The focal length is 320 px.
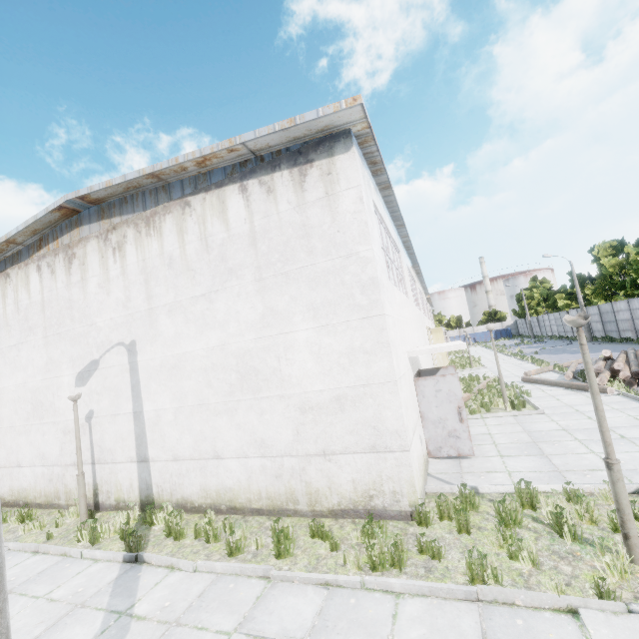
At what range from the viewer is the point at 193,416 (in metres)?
7.97

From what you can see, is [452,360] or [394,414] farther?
[452,360]

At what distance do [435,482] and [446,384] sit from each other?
2498 millimetres

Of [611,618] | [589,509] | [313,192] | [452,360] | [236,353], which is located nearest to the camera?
[611,618]

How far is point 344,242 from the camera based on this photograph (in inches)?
265

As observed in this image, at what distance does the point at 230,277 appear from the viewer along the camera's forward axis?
774cm

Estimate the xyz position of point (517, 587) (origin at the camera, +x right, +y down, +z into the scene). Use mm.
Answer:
(2568, 3474, 4141)

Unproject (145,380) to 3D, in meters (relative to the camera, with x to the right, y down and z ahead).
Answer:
(-4.69, 1.65, 8.59)

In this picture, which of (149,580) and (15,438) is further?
(15,438)

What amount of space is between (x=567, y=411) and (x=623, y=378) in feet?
14.4

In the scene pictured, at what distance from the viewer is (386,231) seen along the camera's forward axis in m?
10.4

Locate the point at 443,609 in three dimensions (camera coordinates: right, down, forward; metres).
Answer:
(1.55, 3.62, 3.99)

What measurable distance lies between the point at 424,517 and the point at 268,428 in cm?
356

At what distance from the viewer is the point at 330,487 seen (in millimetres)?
6625

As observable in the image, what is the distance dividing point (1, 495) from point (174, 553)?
9.13 m

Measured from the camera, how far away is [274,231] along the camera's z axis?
7.36m

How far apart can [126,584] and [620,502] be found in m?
7.75

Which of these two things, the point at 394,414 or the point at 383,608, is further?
the point at 394,414

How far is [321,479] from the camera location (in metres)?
6.70

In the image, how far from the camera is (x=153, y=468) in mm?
8375

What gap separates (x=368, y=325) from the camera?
6473 millimetres

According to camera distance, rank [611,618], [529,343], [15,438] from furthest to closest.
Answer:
[529,343], [15,438], [611,618]

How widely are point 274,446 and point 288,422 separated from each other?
659 millimetres
